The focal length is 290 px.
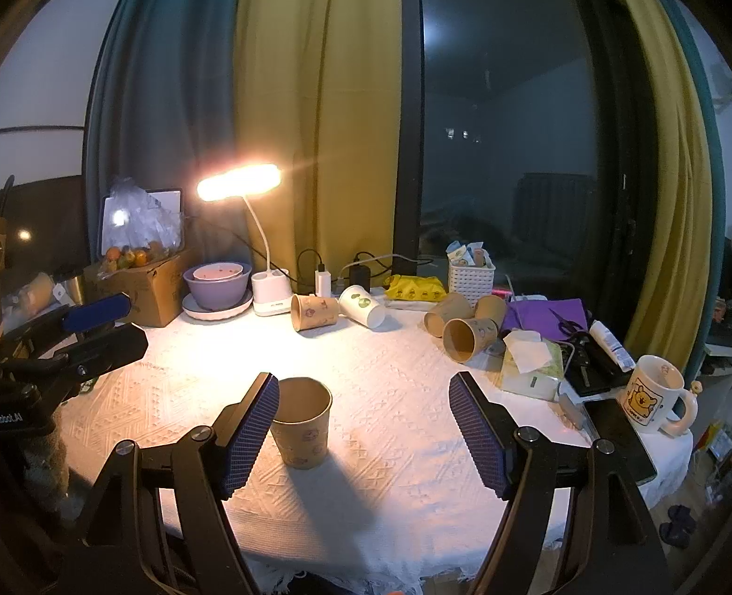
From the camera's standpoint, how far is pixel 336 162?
1.880 ft

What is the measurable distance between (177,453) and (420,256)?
72.5 cm

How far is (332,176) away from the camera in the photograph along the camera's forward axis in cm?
58.7

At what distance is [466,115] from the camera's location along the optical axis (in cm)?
63.5

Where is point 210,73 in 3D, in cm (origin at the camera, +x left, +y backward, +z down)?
(37.3, -45.8, -53.8)

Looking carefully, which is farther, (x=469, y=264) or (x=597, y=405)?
(x=469, y=264)

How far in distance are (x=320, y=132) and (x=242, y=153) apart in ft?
0.573

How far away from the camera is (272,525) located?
19.4cm

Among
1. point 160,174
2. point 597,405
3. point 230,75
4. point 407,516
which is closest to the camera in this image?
point 407,516

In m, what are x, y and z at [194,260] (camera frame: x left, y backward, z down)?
(0.436, -0.639, -0.094)

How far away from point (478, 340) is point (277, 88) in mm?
625

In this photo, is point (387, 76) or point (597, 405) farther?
point (387, 76)

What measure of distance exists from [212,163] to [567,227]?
112.9cm

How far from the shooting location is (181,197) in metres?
0.607

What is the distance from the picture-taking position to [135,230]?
0.494m

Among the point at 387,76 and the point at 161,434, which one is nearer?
the point at 161,434

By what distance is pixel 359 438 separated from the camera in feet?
1.027

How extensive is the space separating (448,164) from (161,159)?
2.475 ft

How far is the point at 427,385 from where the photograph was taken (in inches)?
15.99

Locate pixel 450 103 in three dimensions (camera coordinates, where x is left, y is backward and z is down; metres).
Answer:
(-0.224, -0.616, -0.513)

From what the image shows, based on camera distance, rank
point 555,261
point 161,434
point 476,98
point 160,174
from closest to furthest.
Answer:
point 161,434 → point 160,174 → point 476,98 → point 555,261

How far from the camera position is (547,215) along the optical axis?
0.798 metres

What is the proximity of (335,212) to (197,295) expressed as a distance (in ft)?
1.186
